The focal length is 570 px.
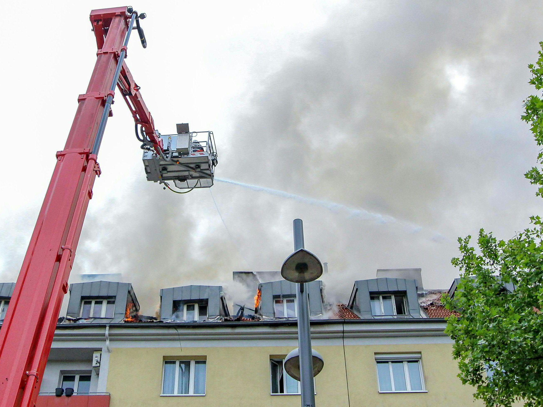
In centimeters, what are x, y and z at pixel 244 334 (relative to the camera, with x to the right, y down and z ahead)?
(-95, 459, 1980)

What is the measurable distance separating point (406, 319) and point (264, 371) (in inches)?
208

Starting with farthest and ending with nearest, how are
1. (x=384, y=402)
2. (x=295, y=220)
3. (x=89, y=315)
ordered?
1. (x=89, y=315)
2. (x=384, y=402)
3. (x=295, y=220)

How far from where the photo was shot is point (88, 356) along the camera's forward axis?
20.1m

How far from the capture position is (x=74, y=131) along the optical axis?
1105 cm

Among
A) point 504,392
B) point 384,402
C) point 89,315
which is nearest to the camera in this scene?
point 504,392

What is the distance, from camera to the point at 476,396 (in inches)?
568

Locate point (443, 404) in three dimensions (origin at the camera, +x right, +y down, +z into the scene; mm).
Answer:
(5588, 6543, 18406)

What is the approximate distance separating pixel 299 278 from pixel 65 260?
3873mm

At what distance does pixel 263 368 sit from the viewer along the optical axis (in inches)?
757

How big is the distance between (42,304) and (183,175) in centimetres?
1081

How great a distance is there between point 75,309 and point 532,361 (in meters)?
16.0

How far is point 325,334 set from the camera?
19.8m

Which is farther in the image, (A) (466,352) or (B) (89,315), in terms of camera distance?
(B) (89,315)

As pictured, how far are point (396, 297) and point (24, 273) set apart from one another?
16.0 m

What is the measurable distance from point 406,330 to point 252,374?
18.2ft

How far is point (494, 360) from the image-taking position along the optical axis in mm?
13742

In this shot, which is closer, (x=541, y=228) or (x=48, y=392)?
(x=541, y=228)

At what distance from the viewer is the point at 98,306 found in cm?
2208

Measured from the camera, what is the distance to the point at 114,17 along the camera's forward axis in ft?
45.8

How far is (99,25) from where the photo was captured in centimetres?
1408

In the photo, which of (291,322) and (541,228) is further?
(291,322)

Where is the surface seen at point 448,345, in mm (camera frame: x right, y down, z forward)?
(6144, 4925, 19625)
